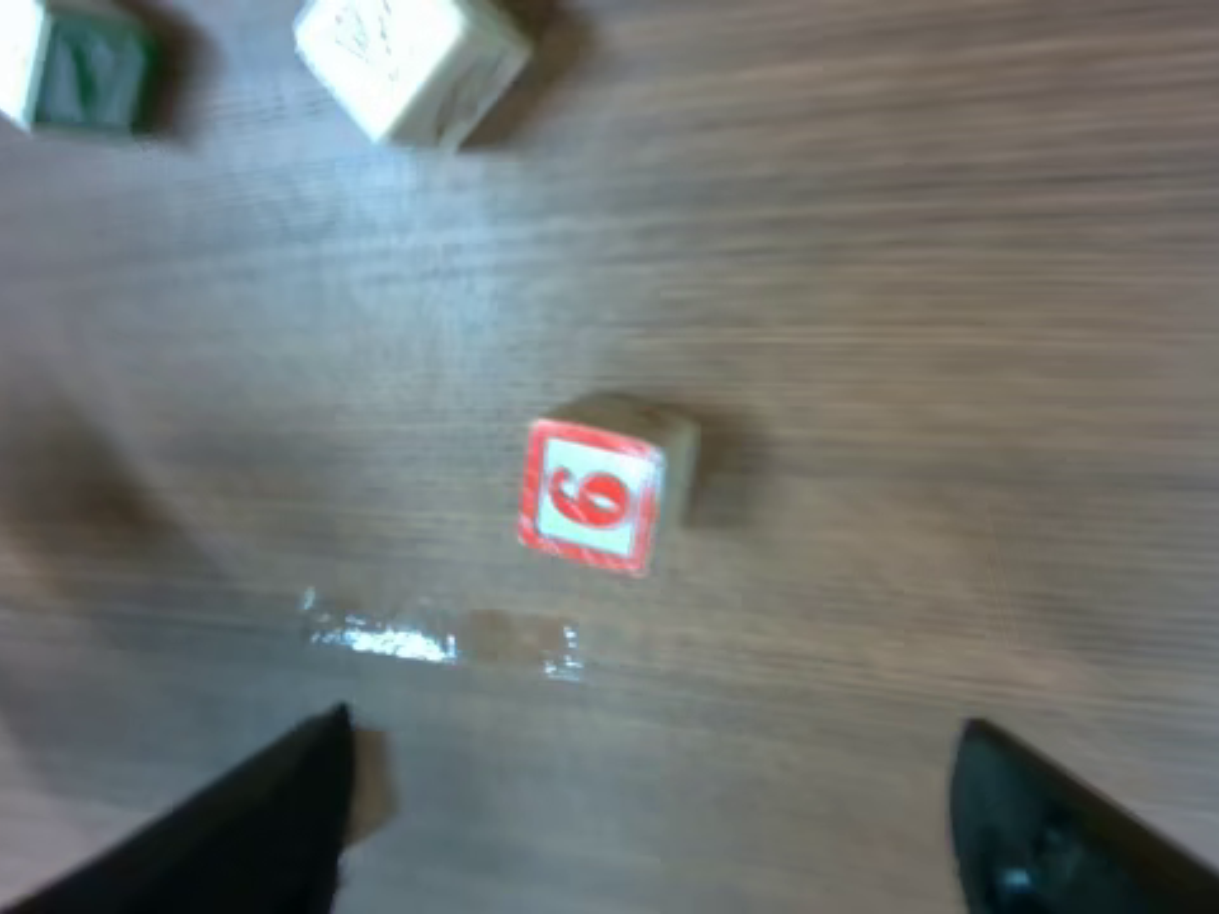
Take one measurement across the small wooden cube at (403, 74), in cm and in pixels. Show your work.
True size ≈ 4.4 cm
Edge pixels: (316, 74), (516, 74)
Apparent size = 516 - 316 = 200 px
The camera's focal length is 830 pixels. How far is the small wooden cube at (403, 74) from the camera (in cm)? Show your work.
Depth = focal length · true size / apparent size = 830 · 4.4 / 200 = 18.3 cm
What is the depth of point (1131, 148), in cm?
16.3
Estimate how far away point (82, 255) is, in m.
0.249
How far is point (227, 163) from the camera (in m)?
0.225
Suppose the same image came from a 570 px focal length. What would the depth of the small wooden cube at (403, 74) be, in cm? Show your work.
Depth = focal length · true size / apparent size = 570 · 4.4 / 200 = 12.5 cm
